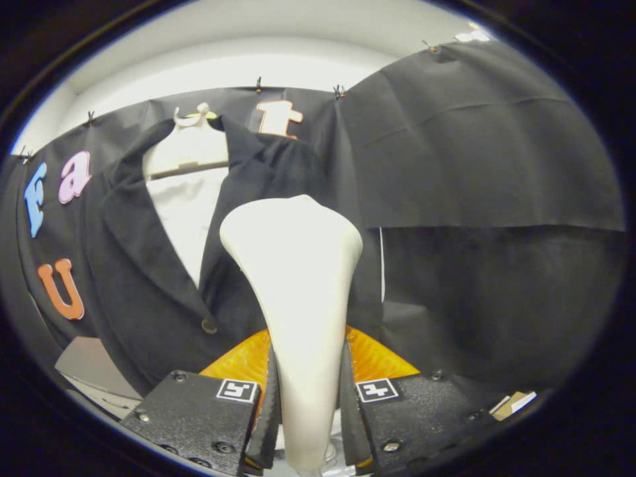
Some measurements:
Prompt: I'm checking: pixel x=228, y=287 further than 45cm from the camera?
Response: No

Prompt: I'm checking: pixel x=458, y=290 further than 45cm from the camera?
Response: Yes

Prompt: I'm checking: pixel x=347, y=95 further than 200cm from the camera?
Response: No

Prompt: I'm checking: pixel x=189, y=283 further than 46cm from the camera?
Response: No

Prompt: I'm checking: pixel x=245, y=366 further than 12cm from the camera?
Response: No

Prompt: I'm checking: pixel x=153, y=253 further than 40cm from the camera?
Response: No

